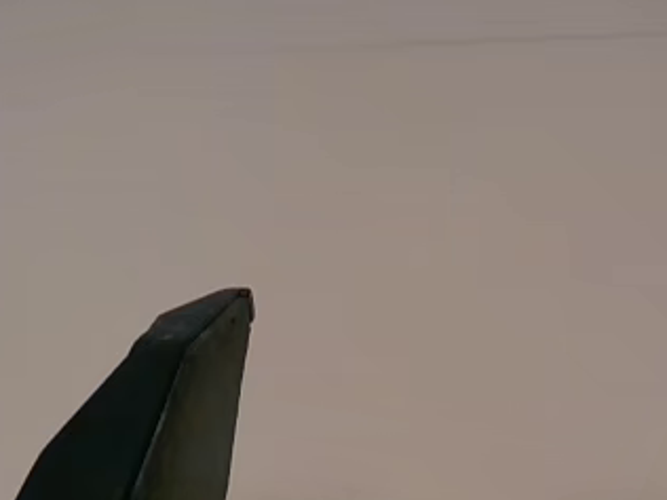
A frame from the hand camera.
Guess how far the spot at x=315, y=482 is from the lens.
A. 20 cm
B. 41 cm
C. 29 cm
A. 20 cm
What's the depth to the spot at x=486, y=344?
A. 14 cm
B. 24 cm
B. 24 cm
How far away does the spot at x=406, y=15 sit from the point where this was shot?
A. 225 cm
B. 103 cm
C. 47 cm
C. 47 cm
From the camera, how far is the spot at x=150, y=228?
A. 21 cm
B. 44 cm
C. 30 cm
C. 30 cm
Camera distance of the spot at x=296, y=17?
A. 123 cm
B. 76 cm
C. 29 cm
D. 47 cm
D. 47 cm
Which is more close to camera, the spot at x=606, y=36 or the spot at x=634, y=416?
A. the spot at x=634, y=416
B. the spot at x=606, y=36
A. the spot at x=634, y=416
